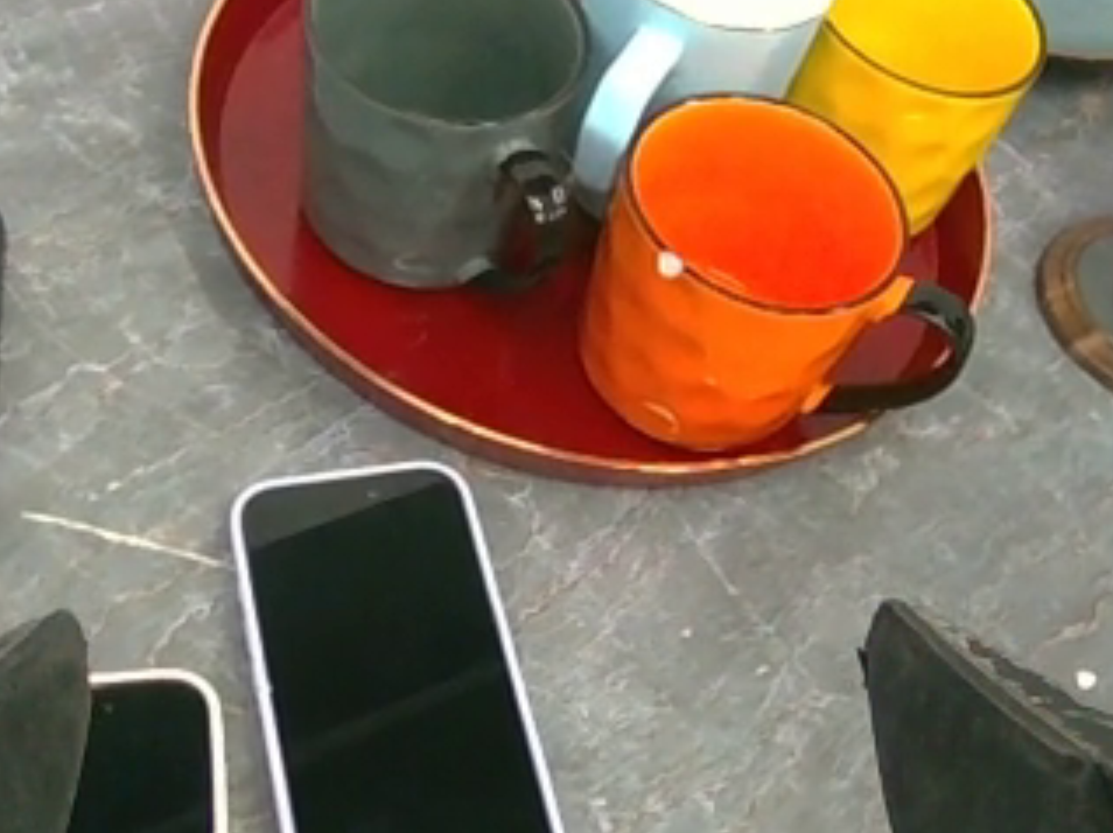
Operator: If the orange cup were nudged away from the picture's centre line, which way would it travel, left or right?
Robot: right
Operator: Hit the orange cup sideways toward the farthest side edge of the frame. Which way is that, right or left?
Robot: left
